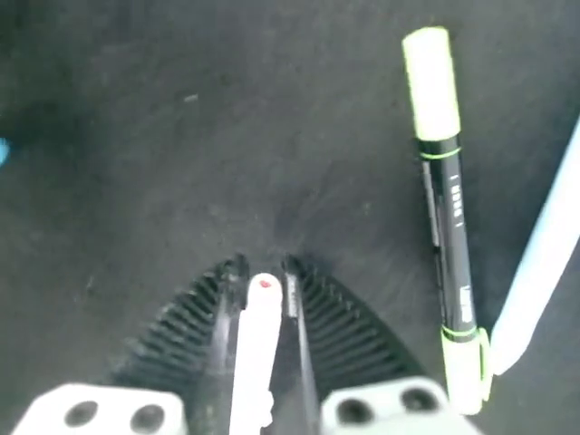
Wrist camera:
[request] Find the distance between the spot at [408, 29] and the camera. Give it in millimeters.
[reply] 101 mm.
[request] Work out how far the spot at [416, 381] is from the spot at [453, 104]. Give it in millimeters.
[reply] That's roughly 70 mm.
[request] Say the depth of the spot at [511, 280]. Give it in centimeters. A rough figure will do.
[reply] Somewhere near 13 cm.
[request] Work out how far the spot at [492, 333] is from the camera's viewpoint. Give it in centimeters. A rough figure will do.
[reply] Depth: 15 cm.
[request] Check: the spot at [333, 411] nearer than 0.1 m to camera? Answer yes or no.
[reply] yes
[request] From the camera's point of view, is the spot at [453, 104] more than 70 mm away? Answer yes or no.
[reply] yes
